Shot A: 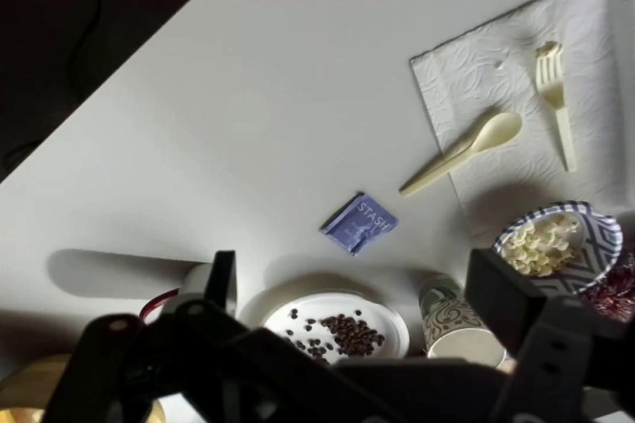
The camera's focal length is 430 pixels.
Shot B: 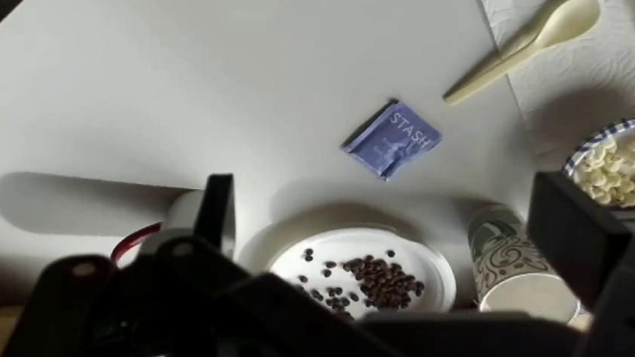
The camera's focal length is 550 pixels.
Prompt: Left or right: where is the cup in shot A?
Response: right

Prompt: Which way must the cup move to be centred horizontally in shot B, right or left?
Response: left

